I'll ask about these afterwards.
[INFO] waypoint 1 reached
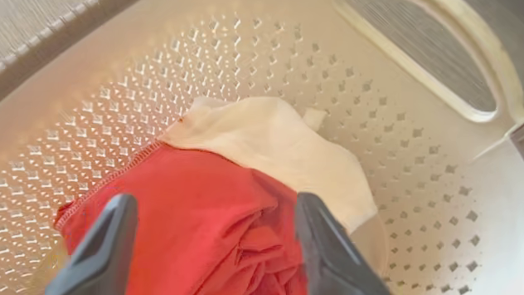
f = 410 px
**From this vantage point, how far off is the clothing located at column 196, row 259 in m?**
Measured from the camera, the clothing located at column 196, row 259 is 0.201 m away.

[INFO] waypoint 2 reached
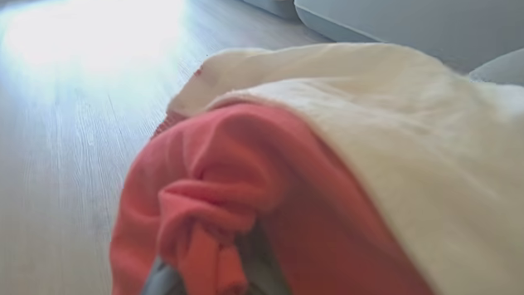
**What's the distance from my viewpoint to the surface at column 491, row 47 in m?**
The camera is separated from the surface at column 491, row 47 by 0.914 m.

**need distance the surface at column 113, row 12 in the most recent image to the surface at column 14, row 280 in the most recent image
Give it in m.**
The actual distance between the surface at column 113, row 12 in the most recent image and the surface at column 14, row 280 in the most recent image is close to 1.876 m.

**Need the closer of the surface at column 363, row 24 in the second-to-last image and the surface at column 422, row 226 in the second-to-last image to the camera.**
Depth-wise, of the surface at column 363, row 24 in the second-to-last image and the surface at column 422, row 226 in the second-to-last image, the nearer is the surface at column 363, row 24 in the second-to-last image.

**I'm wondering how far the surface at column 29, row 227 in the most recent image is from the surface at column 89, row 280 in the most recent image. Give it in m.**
The surface at column 29, row 227 in the most recent image lies at a distance from the surface at column 89, row 280 in the most recent image of about 0.238 m.

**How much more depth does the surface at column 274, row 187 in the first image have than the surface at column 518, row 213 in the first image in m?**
The camera's distance to the surface at column 274, row 187 in the first image is greater than its distance to the surface at column 518, row 213 in the first image by 0.042 m.

